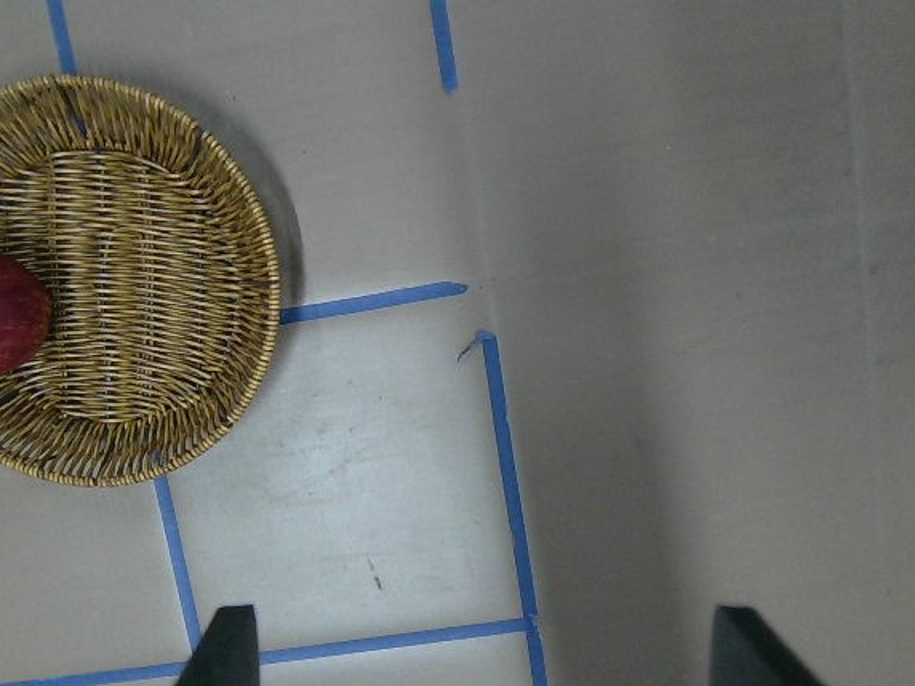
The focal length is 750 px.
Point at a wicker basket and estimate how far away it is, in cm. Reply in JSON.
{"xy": [80, 176], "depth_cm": 46.9}
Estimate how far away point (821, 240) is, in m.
0.460
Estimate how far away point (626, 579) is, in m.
0.500
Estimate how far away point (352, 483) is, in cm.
49.9
